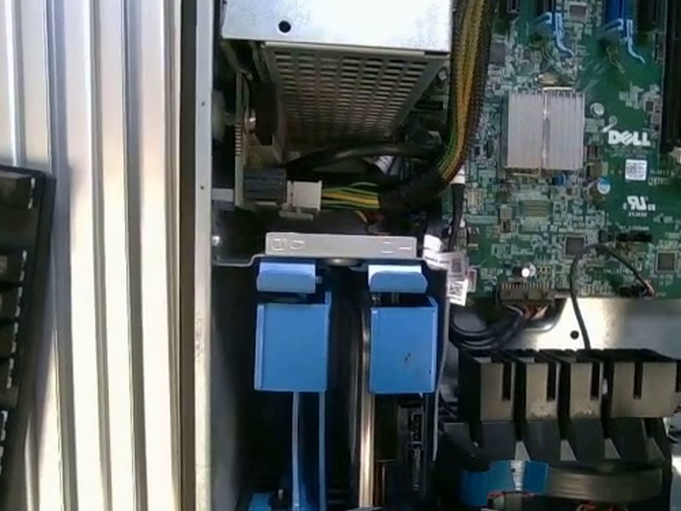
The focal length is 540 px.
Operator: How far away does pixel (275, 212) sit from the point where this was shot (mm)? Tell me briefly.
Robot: The depth is 206 mm.
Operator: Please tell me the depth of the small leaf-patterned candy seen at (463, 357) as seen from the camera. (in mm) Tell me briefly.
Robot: This image doesn't seem to have a small leaf-patterned candy in it.
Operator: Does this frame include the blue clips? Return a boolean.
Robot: true
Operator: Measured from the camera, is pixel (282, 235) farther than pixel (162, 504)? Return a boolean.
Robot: false
